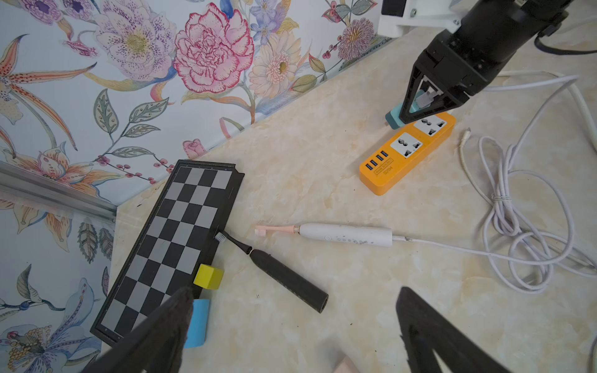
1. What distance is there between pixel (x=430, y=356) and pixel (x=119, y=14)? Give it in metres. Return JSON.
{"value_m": 0.483}
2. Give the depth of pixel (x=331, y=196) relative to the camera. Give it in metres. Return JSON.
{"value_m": 0.359}
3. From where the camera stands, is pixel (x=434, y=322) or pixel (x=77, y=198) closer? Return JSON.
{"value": "pixel (x=434, y=322)"}
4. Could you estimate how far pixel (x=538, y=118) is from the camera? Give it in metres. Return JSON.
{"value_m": 0.311}
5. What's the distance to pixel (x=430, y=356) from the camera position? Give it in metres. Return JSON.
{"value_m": 0.080}
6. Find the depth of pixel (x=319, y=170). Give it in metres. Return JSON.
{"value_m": 0.390}
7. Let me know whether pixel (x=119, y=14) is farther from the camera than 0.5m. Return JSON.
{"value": false}
